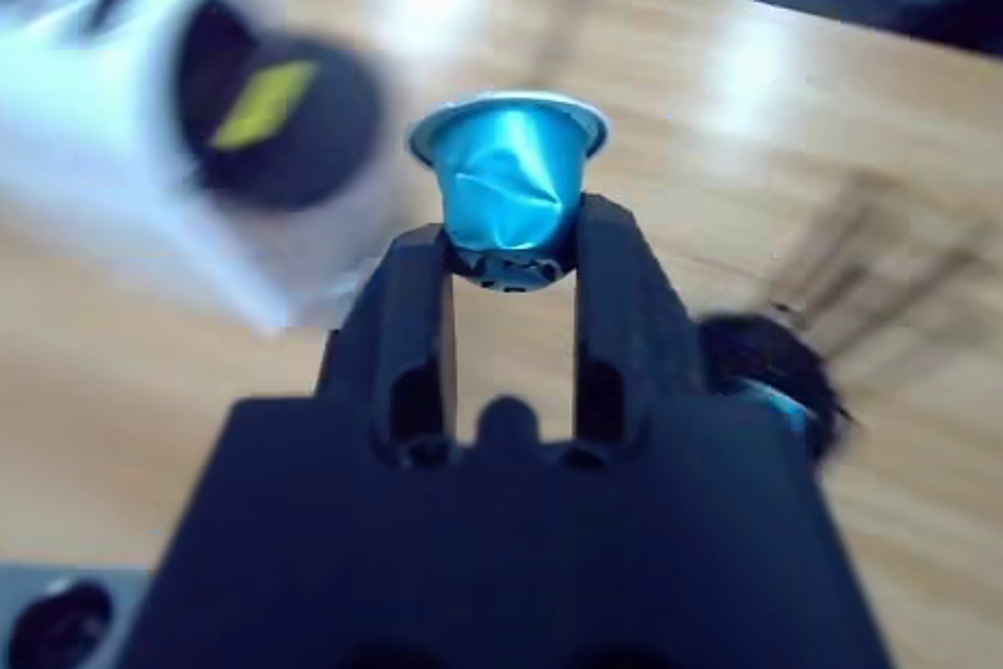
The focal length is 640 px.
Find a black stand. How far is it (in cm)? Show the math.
Location: (770, 364)
Edge pixels: (701, 321), (844, 425)
Span in pixels = sqrt((844 - 701)^2 + (425 - 321)^2) = 177 px
Real span ≈ 10.2 cm
Depth = focal length * real span / span in pixels = 640 * 10.2 / 177 = 36.9 cm
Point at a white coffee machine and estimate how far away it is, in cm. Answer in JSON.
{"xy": [63, 126], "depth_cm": 24.4}
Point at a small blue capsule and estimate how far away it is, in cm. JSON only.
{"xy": [510, 191], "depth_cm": 10.4}
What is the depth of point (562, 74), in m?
0.516
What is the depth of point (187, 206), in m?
0.270
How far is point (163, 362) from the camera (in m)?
0.400
